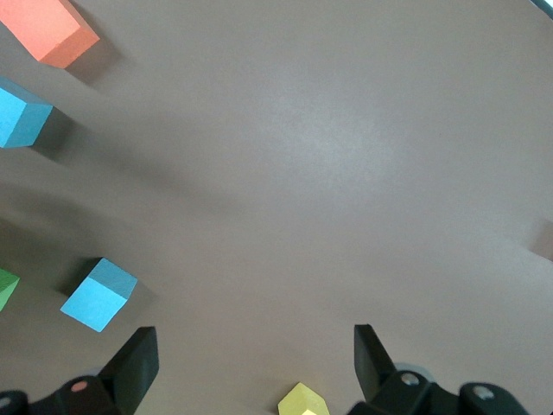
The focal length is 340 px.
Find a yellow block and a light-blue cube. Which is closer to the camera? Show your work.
Yellow block: at (302, 401), depth ≈ 55.1 cm
Light-blue cube: at (23, 112), depth ≈ 36.7 cm
Comparison: 36.7 < 55.1
Answer: light-blue cube
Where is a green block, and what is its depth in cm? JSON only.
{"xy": [9, 280], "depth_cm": 44.8}
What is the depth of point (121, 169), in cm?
45.0
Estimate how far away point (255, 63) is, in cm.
44.1
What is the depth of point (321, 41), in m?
0.446
